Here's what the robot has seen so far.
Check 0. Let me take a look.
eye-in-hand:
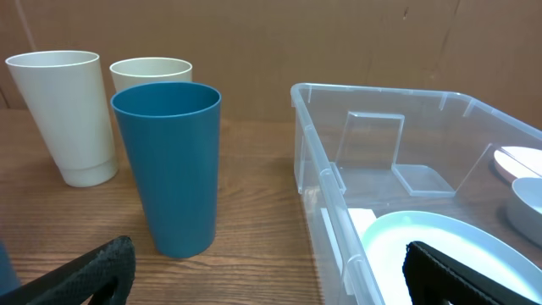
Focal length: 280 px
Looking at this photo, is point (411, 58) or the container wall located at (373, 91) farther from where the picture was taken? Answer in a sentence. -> Between point (411, 58) and the container wall located at (373, 91), the one lying at greater depth is point (411, 58).
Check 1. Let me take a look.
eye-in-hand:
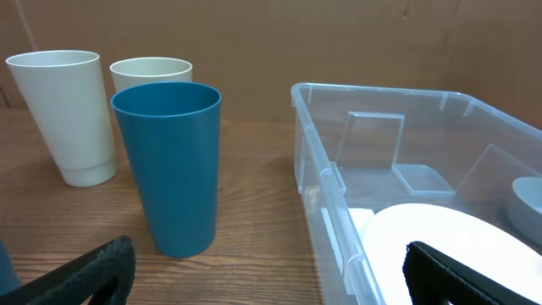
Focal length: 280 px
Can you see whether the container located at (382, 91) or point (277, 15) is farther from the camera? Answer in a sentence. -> Of the container located at (382, 91) and point (277, 15), the one sitting further away is point (277, 15).
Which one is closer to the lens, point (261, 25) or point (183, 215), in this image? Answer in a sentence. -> For point (261, 25) versus point (183, 215), closer to the camera is point (183, 215).
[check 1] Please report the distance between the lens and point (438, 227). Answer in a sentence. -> From where the picture was taken, point (438, 227) is about 31.7cm away.
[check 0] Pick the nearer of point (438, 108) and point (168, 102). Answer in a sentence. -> Looking at point (438, 108) and point (168, 102), the camera sits closer to point (168, 102).
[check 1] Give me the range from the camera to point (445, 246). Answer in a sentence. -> Relative to the camera, point (445, 246) sits at a depth of 30.1cm.
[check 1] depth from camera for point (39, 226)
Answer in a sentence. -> The depth at point (39, 226) is 31.4cm.
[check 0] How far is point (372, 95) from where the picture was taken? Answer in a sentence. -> Seen from the camera, point (372, 95) lies at a depth of 40.9cm.
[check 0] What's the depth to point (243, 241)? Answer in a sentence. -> In camera coordinates, point (243, 241) has a depth of 31.5cm.
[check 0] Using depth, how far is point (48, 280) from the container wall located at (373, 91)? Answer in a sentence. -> From point (48, 280) to the container wall located at (373, 91) it is 41.6cm.
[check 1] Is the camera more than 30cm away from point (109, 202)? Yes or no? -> yes
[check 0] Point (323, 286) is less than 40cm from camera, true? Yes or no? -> yes
